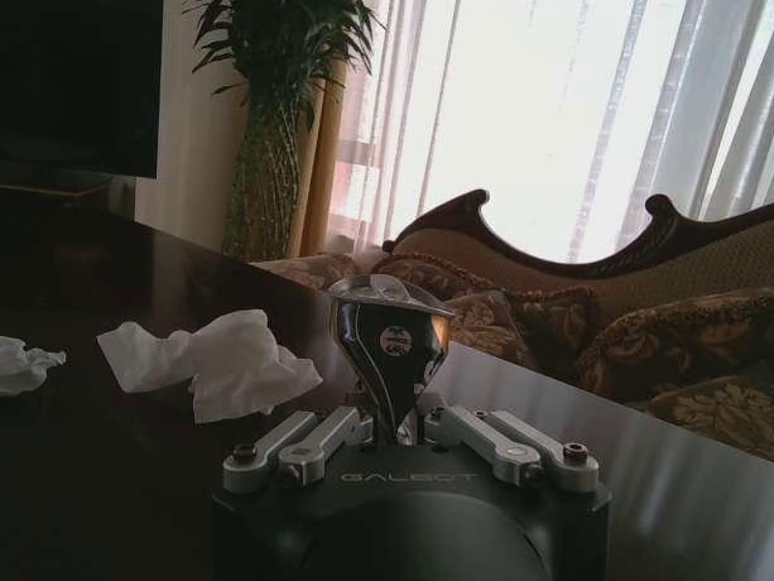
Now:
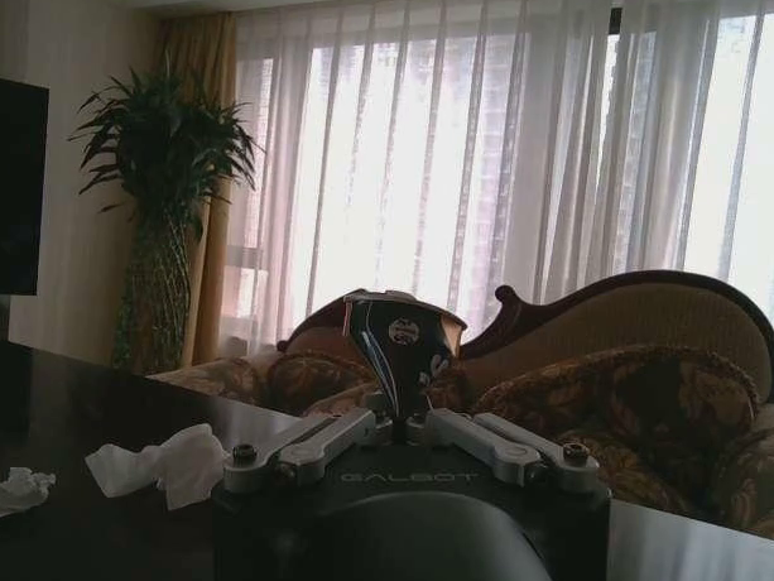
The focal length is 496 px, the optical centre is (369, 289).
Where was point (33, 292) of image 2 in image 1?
[154, 176]
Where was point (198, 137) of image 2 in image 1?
[313, 8]
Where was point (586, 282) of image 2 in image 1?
[767, 200]
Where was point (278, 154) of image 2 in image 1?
[399, 33]
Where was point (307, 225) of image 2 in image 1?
[425, 117]
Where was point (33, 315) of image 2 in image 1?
[156, 197]
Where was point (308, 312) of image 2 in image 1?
[419, 213]
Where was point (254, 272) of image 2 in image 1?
[365, 168]
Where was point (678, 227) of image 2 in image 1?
out of view
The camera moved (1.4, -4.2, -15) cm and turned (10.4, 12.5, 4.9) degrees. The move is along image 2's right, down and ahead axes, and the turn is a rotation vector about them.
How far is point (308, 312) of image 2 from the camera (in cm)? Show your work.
Match in image 1: (419, 213)
Lens distortion: small
Without the rotation = (419, 213) rotated by (-10.4, -12.5, -4.9) degrees = (307, 304)
Parallax in y = 304 - 312 = -8 px, too small to triangulate
Estimated depth ≈ 257.7 cm
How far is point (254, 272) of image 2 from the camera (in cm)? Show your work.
Match in image 1: (365, 168)
Lens distortion: small
Without the rotation = (365, 168) rotated by (-10.4, -12.5, -4.9) degrees = (250, 264)
Parallax in y = 264 - 272 = -8 px, too small to triangulate
Estimated depth ≈ 276.0 cm
